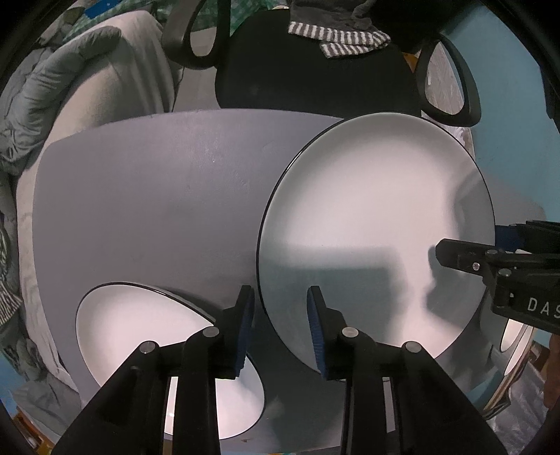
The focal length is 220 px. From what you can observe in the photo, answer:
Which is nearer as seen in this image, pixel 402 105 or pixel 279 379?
pixel 279 379

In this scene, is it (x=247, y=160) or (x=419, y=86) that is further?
(x=419, y=86)

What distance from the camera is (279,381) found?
0.158 meters

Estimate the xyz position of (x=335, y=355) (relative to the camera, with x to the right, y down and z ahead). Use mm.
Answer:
(20, 43, 68)

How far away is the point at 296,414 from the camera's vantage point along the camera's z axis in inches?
6.45

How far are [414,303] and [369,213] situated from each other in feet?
0.261

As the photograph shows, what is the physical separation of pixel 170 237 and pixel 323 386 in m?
0.186

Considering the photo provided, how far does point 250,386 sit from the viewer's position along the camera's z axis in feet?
0.439

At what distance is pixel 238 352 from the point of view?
0.235 ft

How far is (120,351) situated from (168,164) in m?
0.166

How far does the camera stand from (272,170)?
145 millimetres

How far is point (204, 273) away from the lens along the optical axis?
146 mm

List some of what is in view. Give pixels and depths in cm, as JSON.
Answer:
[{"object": "black office chair", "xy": [315, 59], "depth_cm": 34.2}, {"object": "grey table", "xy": [157, 195], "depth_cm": 13.9}]

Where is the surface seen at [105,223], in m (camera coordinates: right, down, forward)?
(-0.145, -0.011, 0.136)

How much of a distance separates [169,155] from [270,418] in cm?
26.0

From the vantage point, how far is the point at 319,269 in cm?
12.6

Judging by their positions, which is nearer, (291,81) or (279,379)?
(279,379)

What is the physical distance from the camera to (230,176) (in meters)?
0.142
